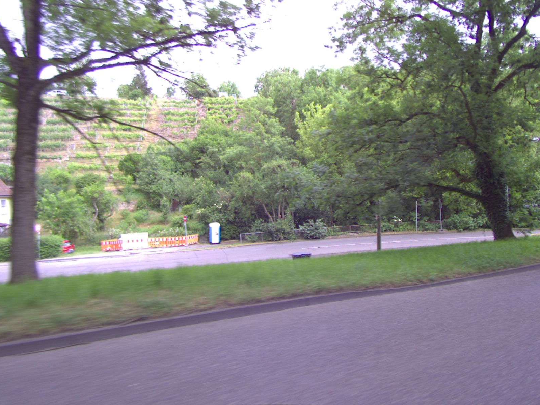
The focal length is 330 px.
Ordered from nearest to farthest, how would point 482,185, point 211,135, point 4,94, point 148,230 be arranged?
point 4,94 < point 482,185 < point 148,230 < point 211,135

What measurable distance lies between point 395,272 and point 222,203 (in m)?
33.6

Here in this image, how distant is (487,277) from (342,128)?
236 inches

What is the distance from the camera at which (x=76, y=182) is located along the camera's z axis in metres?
46.4

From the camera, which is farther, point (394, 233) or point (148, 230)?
point (148, 230)

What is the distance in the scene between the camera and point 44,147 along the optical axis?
62778mm

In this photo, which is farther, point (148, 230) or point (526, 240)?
point (148, 230)

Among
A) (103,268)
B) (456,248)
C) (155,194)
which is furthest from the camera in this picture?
(155,194)

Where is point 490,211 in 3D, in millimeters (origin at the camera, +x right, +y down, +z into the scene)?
(9169, 343, 13534)

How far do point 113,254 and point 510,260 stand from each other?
27662mm

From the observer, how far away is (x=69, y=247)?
32.4m

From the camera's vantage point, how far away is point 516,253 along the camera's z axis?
8943mm

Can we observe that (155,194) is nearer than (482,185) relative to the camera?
No

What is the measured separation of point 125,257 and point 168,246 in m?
7.35

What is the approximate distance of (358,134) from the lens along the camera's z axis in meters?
10.8

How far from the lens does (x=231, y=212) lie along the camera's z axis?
1499 inches

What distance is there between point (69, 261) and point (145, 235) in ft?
34.6

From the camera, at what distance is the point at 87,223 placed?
116 ft

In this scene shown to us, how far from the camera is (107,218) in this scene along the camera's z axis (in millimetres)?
41232

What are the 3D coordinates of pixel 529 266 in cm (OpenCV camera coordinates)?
(656, 156, 820)

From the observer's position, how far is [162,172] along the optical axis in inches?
1965

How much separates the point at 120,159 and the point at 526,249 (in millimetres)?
55481

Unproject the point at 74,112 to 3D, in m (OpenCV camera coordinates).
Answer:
(-4.37, -1.94, 7.59)
